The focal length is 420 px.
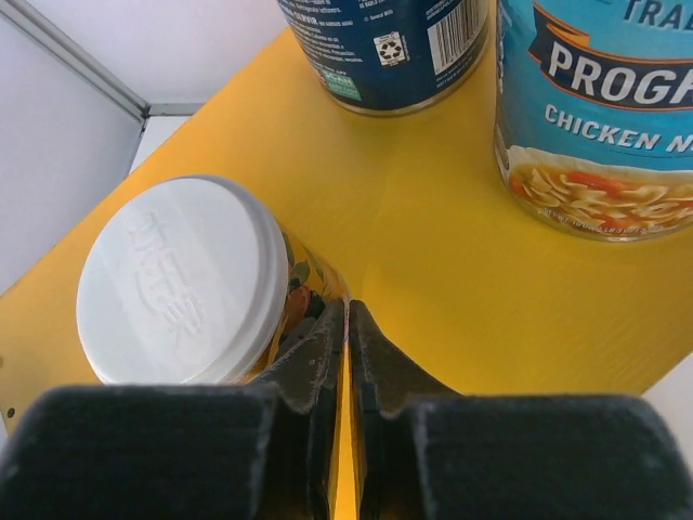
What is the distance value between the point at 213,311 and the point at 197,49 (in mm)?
624

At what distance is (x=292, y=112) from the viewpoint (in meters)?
0.216

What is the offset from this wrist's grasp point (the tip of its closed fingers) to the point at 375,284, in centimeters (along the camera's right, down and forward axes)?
(1.2, -0.7, 2.6)

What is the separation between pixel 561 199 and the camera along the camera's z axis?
136 millimetres

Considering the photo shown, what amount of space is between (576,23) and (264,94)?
17.6cm

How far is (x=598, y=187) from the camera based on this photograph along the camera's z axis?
0.119 m

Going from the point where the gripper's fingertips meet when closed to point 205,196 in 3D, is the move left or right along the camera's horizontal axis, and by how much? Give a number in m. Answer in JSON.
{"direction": "left", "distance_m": 0.038}

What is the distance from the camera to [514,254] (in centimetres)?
16.1

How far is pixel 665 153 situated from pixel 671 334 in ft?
0.241

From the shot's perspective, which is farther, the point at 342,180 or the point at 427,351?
the point at 342,180

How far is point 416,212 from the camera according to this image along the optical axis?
17.9 cm

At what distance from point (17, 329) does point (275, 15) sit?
453mm

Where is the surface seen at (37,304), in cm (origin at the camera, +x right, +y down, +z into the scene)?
(-17.2, 2.5, 23.0)

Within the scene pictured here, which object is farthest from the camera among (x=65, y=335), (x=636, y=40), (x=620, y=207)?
(x=65, y=335)

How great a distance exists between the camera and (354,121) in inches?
7.96

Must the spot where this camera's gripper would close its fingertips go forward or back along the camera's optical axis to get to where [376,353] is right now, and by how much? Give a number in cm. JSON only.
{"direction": "back", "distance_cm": 5.5}

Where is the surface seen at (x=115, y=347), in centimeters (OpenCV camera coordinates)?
(-6.3, 2.3, 11.2)

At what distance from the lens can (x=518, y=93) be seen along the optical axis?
0.112 meters

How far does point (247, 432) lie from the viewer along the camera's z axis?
32 mm

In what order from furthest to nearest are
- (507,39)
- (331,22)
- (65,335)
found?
(65,335), (331,22), (507,39)

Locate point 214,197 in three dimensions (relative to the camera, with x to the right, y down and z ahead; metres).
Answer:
(-0.037, -0.017, 0.117)

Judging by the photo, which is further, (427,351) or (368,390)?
(427,351)

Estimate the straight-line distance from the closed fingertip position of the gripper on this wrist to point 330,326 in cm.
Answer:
3.6

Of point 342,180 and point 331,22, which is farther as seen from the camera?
point 342,180

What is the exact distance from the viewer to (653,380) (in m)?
0.136

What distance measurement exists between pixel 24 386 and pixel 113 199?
0.107 metres

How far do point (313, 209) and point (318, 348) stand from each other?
0.107 meters
